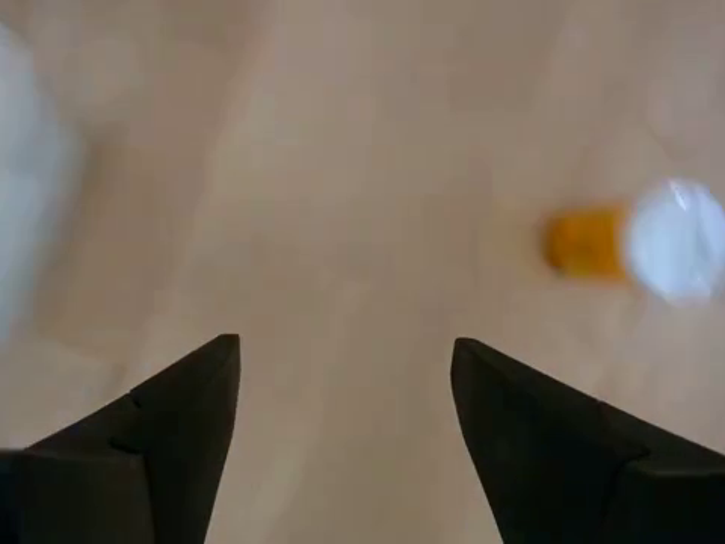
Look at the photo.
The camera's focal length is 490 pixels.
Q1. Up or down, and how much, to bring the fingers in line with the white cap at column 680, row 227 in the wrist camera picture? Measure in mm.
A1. up 4 millimetres

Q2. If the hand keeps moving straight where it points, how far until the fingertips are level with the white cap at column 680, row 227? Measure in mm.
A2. roughly 108 millimetres

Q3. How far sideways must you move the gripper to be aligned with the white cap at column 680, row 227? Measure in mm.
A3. right 152 millimetres

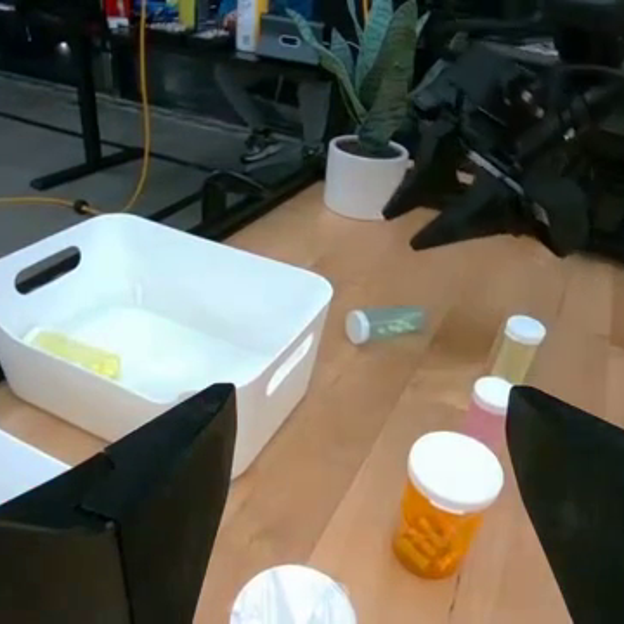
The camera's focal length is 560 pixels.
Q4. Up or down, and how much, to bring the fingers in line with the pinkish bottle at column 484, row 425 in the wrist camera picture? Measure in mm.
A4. down 113 millimetres

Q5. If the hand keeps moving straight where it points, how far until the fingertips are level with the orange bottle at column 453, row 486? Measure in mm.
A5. roughly 117 millimetres

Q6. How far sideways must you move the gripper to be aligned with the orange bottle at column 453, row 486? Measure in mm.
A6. right 49 millimetres

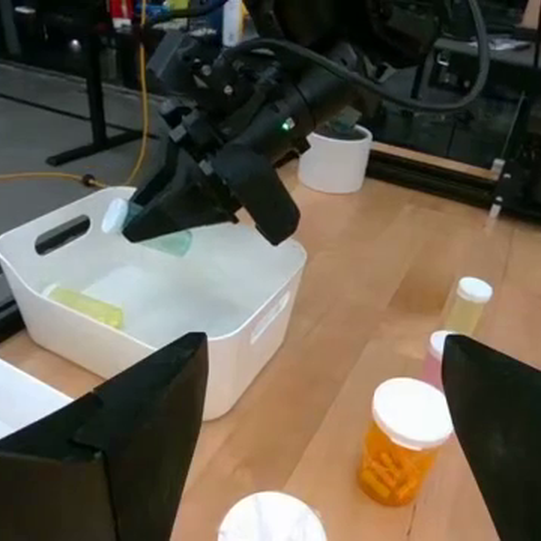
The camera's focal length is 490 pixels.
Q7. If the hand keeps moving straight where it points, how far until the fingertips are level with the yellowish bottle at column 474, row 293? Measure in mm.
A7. roughly 254 millimetres

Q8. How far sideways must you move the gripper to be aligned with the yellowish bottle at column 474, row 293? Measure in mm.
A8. right 138 millimetres

